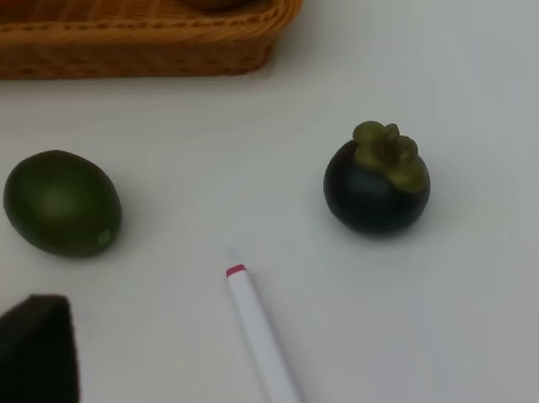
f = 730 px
Q: Hit the mangosteen at (376,177) from its right side, as seen in the image: would it move toward the picture's middle?
A: Yes
Q: Sorting by position in the frame with the lowest in the image listed first, which of the marker at (285,398) or the mangosteen at (376,177) comes first?
A: The marker
Q: Would you be wrong to say the lime at (61,201) is in neither the centre nor the left of the picture?
A: Yes
Q: To shift the view from the lime at (61,201) toward the marker at (285,398), should the camera pan right or left?
A: Right
Q: If a sideways scanning beam hits the marker at (285,398) after the mangosteen at (376,177), is it travelling toward the right or left?
A: Left
